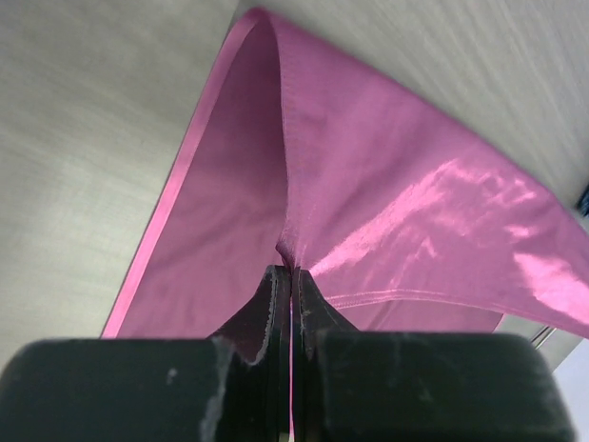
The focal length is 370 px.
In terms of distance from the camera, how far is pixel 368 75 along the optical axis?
0.230 m

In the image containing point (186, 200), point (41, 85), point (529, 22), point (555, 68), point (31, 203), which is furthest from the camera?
point (555, 68)

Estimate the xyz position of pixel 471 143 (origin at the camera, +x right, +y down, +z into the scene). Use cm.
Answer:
(14.4, -6.3, 30.1)

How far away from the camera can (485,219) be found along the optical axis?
35.3 centimetres

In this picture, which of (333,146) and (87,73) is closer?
(87,73)

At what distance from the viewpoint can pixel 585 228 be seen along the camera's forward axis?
1.618 feet

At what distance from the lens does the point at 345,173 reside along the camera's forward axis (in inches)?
9.80

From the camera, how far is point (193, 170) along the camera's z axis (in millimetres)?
213

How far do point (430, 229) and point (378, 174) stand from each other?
0.302 ft

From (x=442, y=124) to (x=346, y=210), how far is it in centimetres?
9.9

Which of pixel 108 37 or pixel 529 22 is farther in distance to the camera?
pixel 529 22

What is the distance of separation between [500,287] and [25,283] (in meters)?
0.421

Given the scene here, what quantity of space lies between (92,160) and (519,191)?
1.189ft

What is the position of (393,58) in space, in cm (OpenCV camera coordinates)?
(6.3, -10.3, 23.7)

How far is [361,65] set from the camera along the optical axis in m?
0.226

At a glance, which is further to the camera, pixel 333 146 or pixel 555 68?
pixel 555 68

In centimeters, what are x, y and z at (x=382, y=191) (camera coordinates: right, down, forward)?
(6.5, -2.1, 27.5)

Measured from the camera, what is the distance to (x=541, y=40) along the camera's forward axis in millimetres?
289

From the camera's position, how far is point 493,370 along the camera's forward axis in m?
0.031

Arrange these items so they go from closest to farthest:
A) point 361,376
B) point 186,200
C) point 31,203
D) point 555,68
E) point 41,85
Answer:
point 361,376, point 41,85, point 31,203, point 186,200, point 555,68

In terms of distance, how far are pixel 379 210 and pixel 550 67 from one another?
194mm

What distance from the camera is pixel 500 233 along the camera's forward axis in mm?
371

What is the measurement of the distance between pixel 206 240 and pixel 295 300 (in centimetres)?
14.7
